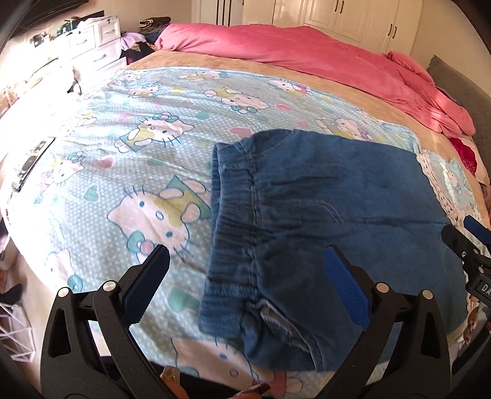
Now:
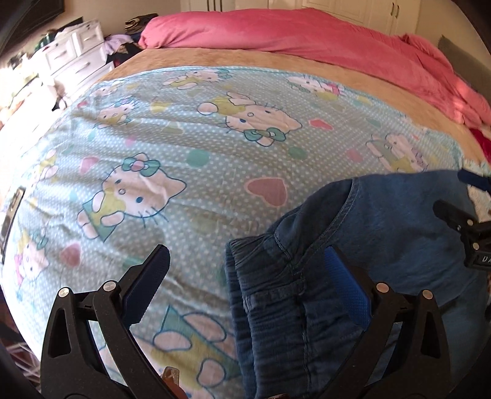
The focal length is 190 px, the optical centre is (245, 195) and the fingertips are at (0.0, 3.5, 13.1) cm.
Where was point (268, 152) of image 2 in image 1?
[244, 116]
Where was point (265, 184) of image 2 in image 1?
[240, 130]
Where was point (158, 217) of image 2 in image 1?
[175, 141]
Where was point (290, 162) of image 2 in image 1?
[256, 122]
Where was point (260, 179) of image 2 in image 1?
[237, 127]
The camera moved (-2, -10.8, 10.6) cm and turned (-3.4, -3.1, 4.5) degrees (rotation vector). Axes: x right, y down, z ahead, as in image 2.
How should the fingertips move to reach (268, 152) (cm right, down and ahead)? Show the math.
Match in image 1: (244, 116)
Lens distortion: too large to triangulate
Depth ~ 19.0 cm
Right of the camera = (x - centre x) * depth / focal length = (268 - 245) * 19.0 / 190 = 2.3 cm
Down from the camera = (y - centre y) * depth / focal length = (152 - 195) * 19.0 / 190 = -4.3 cm
From the fingertips = (right, down, depth) - fingertips = (2.3, -4.3, 19.0) - (0.0, 3.5, 13.1) = (2.3, -7.8, 5.9) cm
Between the fingers? no
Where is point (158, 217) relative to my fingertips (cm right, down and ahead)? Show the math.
Match in image 1: (175, 141)
Lens distortion: too large to triangulate
Depth ~ 15.1 cm
Right of the camera ~ -7.5 cm
Down from the camera ~ 1.8 cm
From the fingertips = (right, down, depth) - fingertips = (-7.5, 1.8, 15.1) - (0.0, 3.5, 13.1) = (-7.5, -1.7, 2.0) cm
Between the fingers? no
